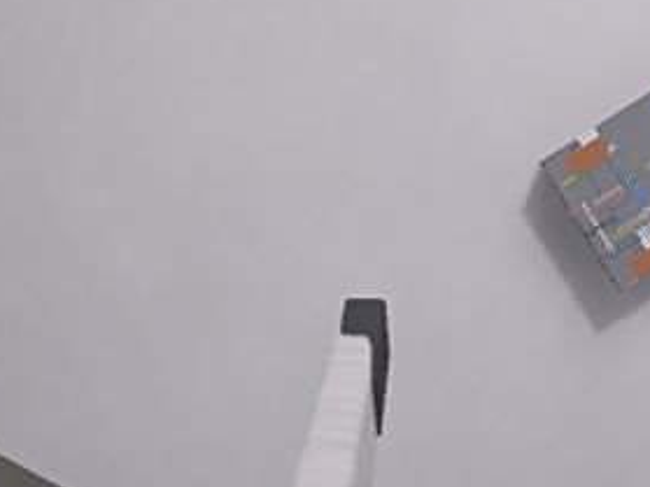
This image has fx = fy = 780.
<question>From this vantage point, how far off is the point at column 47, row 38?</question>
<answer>Maybe 0.522 metres.</answer>
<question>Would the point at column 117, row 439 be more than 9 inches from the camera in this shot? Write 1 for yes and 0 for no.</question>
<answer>1</answer>
